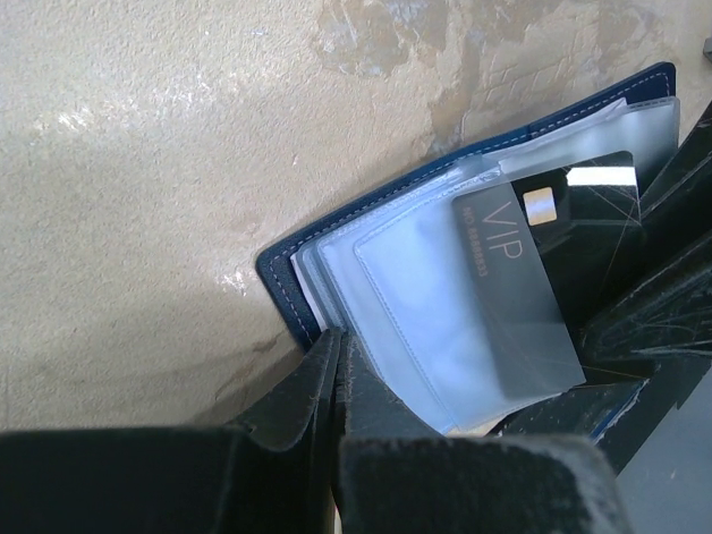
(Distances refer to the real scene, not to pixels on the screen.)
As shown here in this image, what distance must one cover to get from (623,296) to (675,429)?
0.985 feet

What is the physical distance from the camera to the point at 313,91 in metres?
0.136

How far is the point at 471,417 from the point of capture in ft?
0.552

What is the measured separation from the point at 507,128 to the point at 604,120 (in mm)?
51

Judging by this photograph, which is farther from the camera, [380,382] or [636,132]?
[636,132]

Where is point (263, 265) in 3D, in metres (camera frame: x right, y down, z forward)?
(-0.028, 0.000, 0.134)

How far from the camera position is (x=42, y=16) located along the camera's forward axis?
9.8cm

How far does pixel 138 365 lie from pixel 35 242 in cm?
4.0

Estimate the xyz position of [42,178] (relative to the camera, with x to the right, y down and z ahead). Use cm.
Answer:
(-7.2, -2.0, 10.2)

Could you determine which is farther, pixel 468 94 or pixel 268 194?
pixel 468 94

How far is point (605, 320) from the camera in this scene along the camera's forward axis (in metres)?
0.131

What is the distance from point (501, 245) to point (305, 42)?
8.7cm

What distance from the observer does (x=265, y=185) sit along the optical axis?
5.22 inches

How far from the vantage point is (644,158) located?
13.9 cm

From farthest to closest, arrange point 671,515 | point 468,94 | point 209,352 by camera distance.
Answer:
1. point 671,515
2. point 468,94
3. point 209,352

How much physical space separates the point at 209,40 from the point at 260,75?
0.016 m

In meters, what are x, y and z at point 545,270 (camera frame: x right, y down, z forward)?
(0.063, 0.001, 0.145)

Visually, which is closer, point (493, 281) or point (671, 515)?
point (493, 281)

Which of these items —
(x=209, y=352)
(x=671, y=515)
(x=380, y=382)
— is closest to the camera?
(x=380, y=382)

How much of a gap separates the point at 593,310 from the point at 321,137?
0.109 meters

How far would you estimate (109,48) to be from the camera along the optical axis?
0.106 m

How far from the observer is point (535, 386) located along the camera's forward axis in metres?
0.163

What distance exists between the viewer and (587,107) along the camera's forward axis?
5.70 inches
